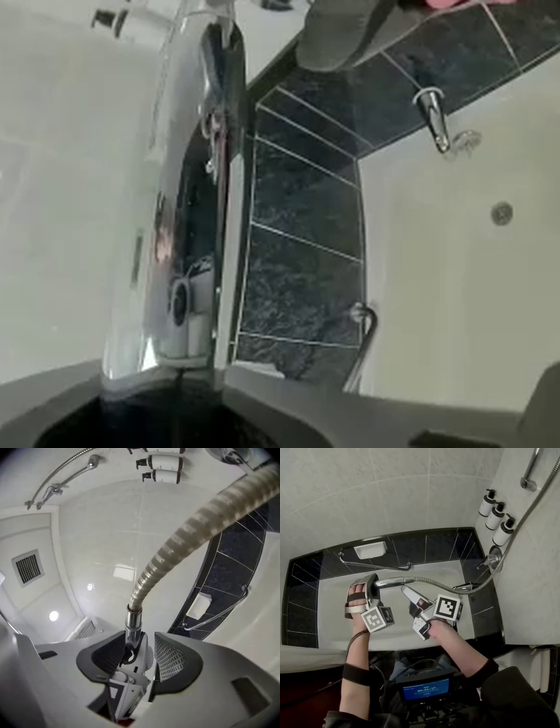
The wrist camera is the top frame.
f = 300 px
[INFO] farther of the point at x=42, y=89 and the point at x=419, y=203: The point at x=419, y=203
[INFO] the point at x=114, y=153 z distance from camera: 48.1 centimetres
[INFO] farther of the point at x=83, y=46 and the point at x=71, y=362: The point at x=83, y=46
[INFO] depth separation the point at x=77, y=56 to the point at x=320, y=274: 31.9 centimetres
